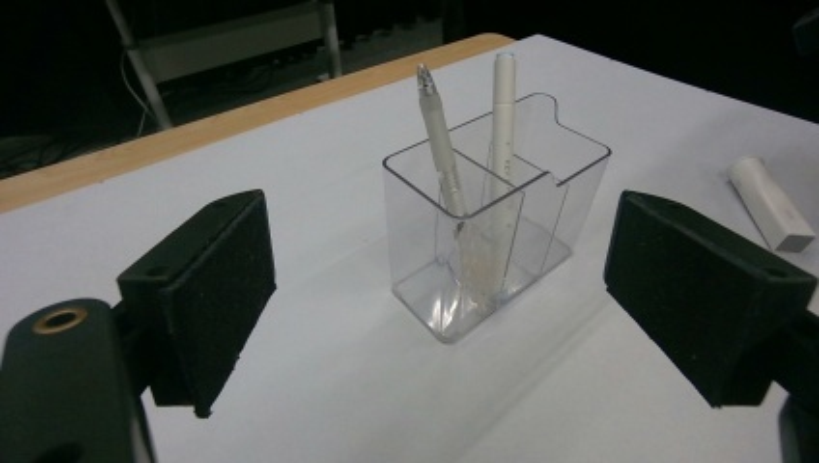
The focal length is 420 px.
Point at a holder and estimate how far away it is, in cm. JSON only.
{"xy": [470, 257], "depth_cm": 20.5}
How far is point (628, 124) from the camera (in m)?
0.44
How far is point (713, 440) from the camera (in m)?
0.21
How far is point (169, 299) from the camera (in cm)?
6.3
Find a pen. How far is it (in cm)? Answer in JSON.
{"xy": [431, 103], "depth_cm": 21.6}
